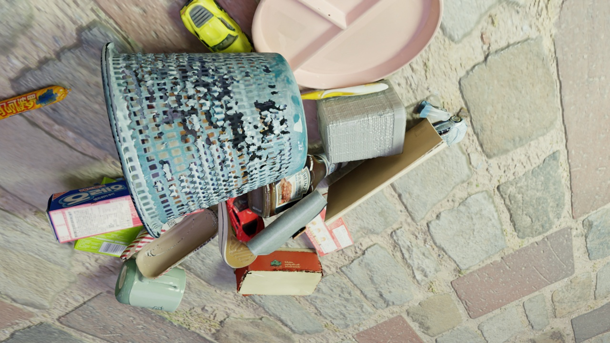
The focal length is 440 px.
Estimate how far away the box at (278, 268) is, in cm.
88.8
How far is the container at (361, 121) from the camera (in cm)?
65.5
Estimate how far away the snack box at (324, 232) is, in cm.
85.5
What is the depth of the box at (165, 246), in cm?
73.5
